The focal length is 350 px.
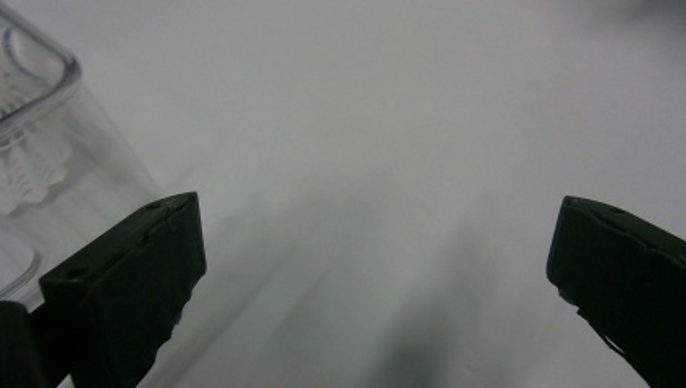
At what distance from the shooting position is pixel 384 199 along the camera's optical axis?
6.11 inches

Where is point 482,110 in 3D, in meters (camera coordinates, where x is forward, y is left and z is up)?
(0.187, -0.075, 0.045)

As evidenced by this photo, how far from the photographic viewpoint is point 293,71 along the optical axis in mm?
195

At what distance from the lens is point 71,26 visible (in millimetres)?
205

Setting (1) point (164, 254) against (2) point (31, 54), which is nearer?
(1) point (164, 254)

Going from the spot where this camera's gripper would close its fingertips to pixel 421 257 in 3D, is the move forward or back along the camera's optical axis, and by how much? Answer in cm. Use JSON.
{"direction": "forward", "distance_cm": 2.9}

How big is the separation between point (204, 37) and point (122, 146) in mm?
86

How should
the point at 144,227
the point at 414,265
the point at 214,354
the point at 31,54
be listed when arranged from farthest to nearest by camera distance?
the point at 31,54, the point at 414,265, the point at 214,354, the point at 144,227

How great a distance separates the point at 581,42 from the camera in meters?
0.223

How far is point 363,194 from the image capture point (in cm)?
15.6

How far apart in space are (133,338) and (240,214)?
8.5 centimetres

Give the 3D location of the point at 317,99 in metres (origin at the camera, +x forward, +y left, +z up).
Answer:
(0.185, 0.013, 0.050)

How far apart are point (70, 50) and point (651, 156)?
1.035 ft

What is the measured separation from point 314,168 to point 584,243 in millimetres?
110

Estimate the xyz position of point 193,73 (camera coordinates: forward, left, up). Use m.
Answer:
(0.190, 0.081, 0.066)

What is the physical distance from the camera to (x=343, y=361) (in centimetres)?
12.1

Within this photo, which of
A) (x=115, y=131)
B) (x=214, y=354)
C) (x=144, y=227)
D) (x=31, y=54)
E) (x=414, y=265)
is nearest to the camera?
(x=144, y=227)

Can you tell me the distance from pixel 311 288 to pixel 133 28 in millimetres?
192

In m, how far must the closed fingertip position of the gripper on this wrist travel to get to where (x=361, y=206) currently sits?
0.039

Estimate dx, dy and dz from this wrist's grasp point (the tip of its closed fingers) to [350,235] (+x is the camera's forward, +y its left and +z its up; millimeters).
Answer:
(32, 7, -9)

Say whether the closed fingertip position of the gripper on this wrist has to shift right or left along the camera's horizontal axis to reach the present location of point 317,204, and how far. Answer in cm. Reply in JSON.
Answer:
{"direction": "left", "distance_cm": 2.0}

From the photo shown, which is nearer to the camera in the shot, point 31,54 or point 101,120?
point 101,120

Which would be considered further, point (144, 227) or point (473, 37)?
point (473, 37)

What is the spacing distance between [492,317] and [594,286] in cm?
6.3

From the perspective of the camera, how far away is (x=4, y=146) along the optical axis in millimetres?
158

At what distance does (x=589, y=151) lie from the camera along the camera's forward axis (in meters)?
0.177

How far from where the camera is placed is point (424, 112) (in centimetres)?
18.4
